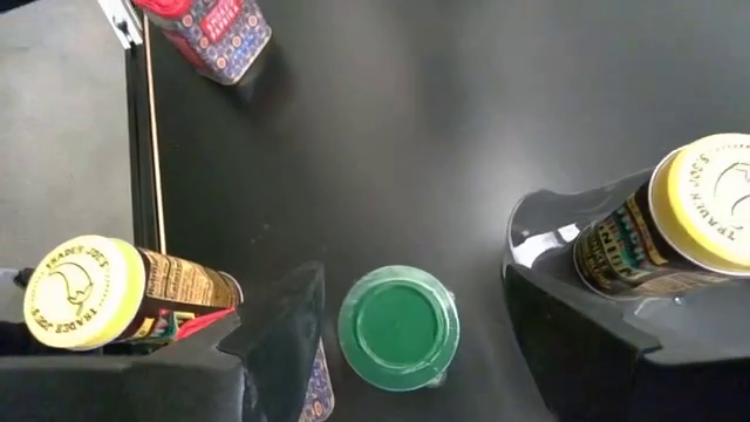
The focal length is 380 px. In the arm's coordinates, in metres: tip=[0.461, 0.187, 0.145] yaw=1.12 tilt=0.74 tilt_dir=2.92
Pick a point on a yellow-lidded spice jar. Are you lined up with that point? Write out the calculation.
Yellow-lidded spice jar: pixel (110, 287)
Where the gripper would land if lowered vertically: (427, 294)
Error right in the image ≈ -0.136 m
Error up in the image ≈ 0.005 m
Image right, in the arm's axes = (cos(yaw), sin(yaw)) = (cos(1.12), sin(1.12)) = (0.436, 0.900)
Image up, in the arm's axes = (-sin(yaw), cos(yaw)) = (-0.900, 0.436)
Move = error right · image right + error up · image up = -0.136 · (0.436, 0.900) + 0.005 · (-0.900, 0.436) = (-0.064, -0.120) m
Target = tip + move = (0.461, 0.187) + (-0.064, -0.120) = (0.397, 0.067) m
Length of the move = √((-0.064)² + (-0.120)²) = 0.136 m
Lined up (within 0.02 m)? 0.136 ≥ 0.02, so no
